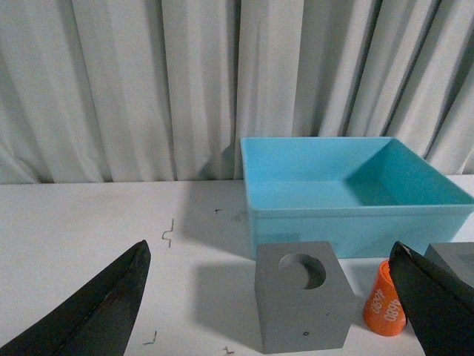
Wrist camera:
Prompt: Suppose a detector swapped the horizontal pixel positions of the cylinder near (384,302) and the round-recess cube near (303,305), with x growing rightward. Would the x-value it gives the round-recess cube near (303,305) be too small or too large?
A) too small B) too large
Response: B

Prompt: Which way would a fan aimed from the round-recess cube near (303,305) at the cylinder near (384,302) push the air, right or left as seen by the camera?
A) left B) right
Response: B

